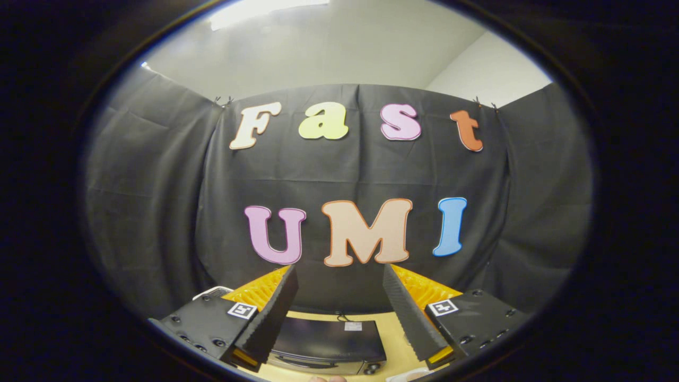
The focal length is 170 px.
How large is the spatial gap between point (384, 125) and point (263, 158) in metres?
0.573

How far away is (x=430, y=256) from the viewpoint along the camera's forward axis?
2.197 feet

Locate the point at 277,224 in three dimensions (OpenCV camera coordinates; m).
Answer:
(-0.282, 0.129, 0.704)

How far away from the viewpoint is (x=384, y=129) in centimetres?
69.9

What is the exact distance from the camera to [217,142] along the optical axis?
2.465 ft

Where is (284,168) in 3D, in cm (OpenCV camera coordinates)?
(-25.7, -14.7, 71.4)

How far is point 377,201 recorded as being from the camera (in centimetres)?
68.2

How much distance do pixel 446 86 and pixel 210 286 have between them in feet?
8.755

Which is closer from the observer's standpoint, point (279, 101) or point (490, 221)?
point (490, 221)

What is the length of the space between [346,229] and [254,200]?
437 millimetres

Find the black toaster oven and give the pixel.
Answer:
(329,342)

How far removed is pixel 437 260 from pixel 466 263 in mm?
199

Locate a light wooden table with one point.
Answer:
[395,339]

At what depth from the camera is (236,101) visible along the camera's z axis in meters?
0.782

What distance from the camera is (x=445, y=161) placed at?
0.675m

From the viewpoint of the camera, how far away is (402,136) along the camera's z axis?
69.4 cm

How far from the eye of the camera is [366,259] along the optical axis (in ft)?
2.216
